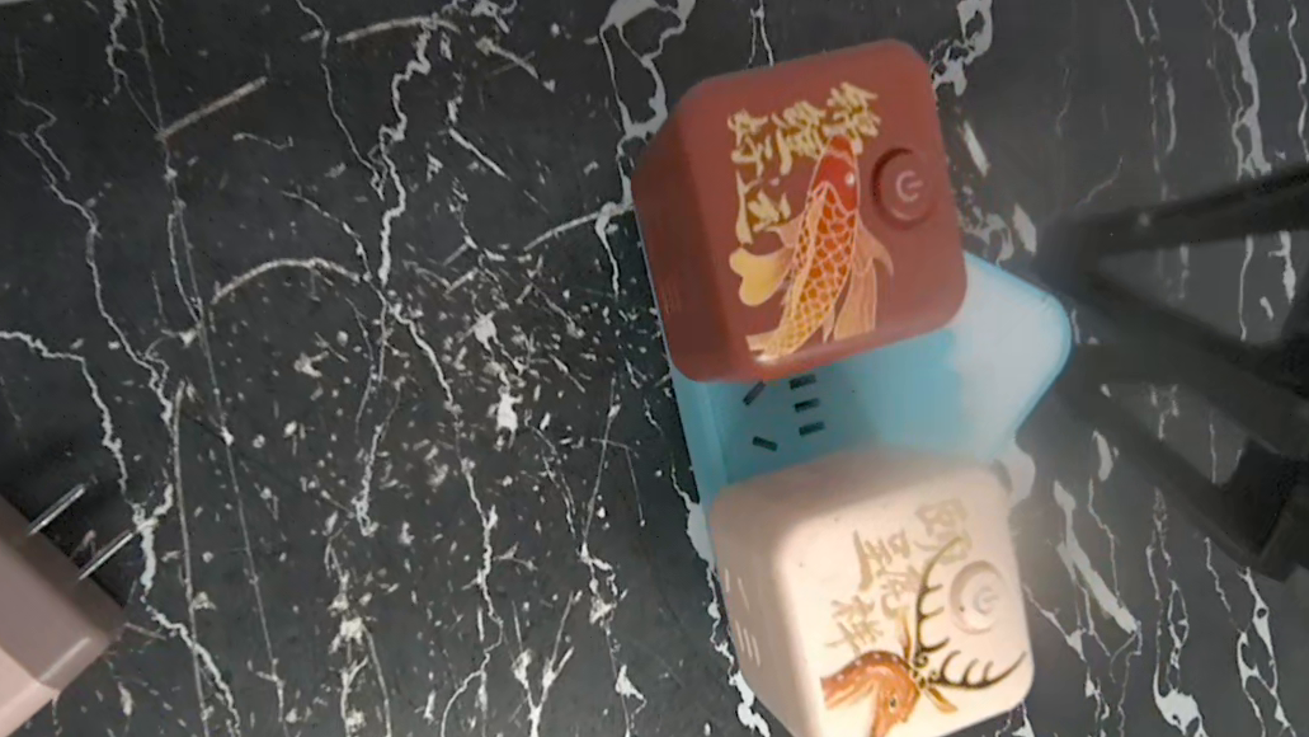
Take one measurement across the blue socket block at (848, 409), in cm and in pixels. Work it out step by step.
True span ~ 11.4 cm
Opposite edges: (693, 470), (1070, 323)
Span in the image = sqrt((1070 - 693)**2 + (470 - 323)**2) = 405 px
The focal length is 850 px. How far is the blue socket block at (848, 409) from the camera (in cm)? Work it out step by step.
Depth = focal length * true span / span in the image = 850 * 11.4 / 405 = 23.9 cm
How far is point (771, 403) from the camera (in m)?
0.227
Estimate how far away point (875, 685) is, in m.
0.176
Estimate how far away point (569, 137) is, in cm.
23.7
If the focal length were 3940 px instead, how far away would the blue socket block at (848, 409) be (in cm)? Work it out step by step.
Depth = focal length * true span / span in the image = 3940 * 11.4 / 405 = 110.9 cm
